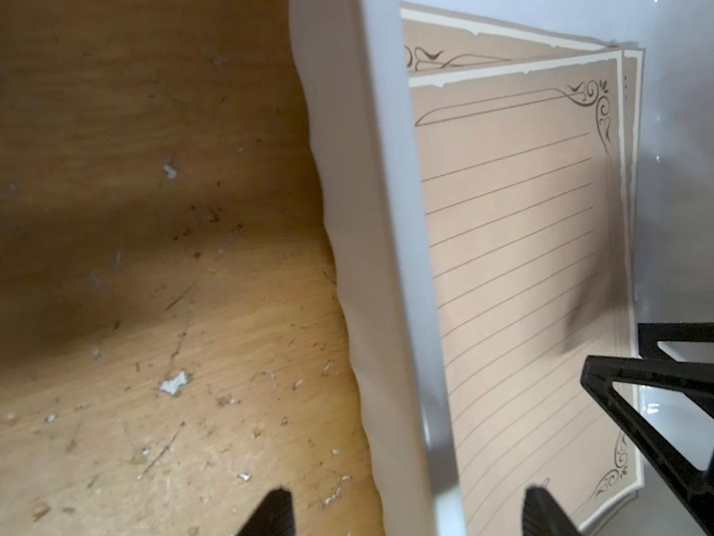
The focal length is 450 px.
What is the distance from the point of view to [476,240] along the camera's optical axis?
7.23 inches

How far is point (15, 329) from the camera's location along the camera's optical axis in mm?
115

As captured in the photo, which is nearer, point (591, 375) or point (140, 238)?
point (140, 238)

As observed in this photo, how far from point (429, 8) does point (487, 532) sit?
0.717 feet

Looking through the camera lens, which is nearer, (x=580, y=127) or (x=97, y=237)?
(x=97, y=237)

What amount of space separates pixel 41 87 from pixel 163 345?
0.218ft

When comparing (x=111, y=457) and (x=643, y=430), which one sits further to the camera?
(x=643, y=430)

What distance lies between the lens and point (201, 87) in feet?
0.417

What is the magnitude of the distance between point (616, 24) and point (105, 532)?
0.277m

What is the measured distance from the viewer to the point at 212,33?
12.6cm

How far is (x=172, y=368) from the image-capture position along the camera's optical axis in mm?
135

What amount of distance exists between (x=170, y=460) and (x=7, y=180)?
0.081 metres

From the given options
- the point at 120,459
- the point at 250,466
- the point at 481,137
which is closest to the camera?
the point at 120,459

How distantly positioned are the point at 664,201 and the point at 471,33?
0.156 metres

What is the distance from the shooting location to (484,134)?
0.177 m

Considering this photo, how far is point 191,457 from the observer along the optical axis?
142mm

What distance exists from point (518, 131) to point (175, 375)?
0.157 meters

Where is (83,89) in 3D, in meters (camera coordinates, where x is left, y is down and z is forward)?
(0.066, -0.041, 0.114)

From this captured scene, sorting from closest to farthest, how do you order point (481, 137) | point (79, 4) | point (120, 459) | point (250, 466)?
point (79, 4), point (120, 459), point (250, 466), point (481, 137)

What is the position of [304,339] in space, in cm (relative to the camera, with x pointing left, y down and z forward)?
(1.7, 2.3, 15.6)

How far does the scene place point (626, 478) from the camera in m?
0.284

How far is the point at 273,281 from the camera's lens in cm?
14.7

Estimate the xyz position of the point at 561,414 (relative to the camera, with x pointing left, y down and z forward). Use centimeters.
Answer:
(-11.2, 7.4, 23.6)
